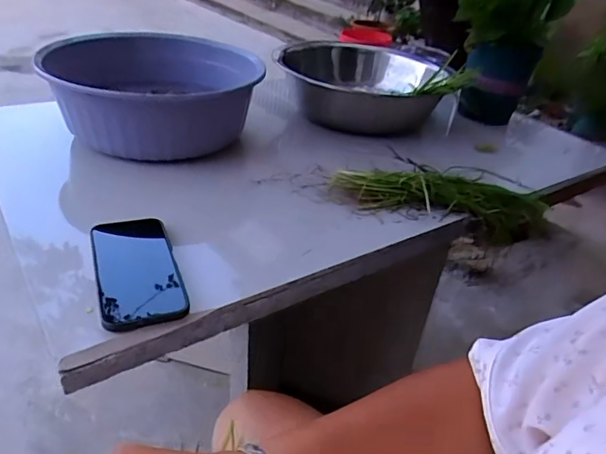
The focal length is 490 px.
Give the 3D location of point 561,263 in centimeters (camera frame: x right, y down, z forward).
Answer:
(94.5, 13.3, 177.3)

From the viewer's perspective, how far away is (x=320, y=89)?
0.812 meters

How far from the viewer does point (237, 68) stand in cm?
85.0

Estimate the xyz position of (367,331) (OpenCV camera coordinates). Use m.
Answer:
(0.138, 0.223, 1.032)

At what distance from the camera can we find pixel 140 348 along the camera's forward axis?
1.414ft

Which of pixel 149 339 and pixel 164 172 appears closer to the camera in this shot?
pixel 149 339

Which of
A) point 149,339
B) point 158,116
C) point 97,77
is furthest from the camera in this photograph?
point 97,77

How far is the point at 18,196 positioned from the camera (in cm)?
80.7

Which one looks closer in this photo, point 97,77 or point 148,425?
point 97,77

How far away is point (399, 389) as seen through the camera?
368 millimetres

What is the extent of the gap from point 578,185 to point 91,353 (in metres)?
0.803

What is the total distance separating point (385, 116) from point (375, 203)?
23.2 centimetres

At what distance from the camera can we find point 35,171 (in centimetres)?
77.9

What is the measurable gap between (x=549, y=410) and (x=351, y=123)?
2.058 feet

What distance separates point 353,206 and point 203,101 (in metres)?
0.250

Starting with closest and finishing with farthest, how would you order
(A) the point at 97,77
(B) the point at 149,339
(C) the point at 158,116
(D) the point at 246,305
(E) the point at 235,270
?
(B) the point at 149,339 → (D) the point at 246,305 → (C) the point at 158,116 → (E) the point at 235,270 → (A) the point at 97,77

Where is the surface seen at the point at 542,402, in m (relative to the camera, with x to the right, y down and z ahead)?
(0.150, 0.110, 0.304)

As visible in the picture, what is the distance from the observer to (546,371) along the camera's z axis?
0.314 m

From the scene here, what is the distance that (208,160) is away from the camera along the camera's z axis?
2.302 ft

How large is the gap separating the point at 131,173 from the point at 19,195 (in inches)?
10.10

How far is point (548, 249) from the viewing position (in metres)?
1.829

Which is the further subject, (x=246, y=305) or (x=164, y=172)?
(x=164, y=172)

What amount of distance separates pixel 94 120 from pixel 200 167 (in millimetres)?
150
